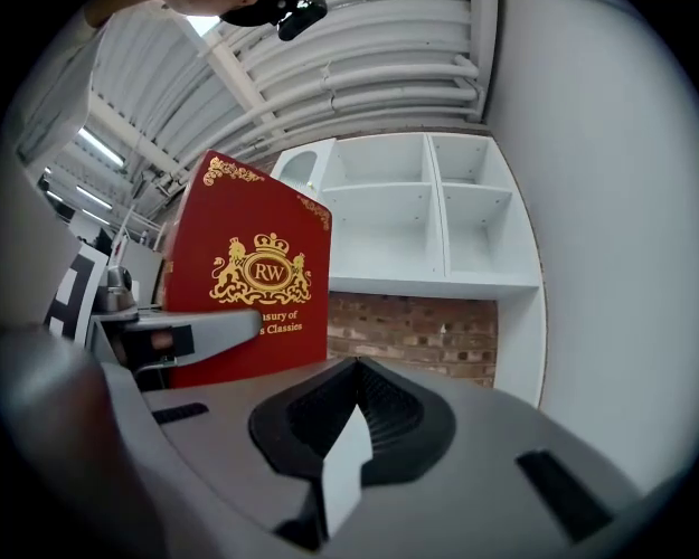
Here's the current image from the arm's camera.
[request] farther from camera: the surface at [277, 219] or the surface at [393, 238]?
[reply] the surface at [393, 238]
[request] farther from camera: the surface at [393, 294] or the surface at [246, 150]?
[reply] the surface at [246, 150]
[request] farther from camera: the surface at [333, 144] or the surface at [291, 135]?
[reply] the surface at [291, 135]
[request] The surface at [291, 135] and the surface at [333, 144]: distance, in millimetres?
[reply] 933 millimetres
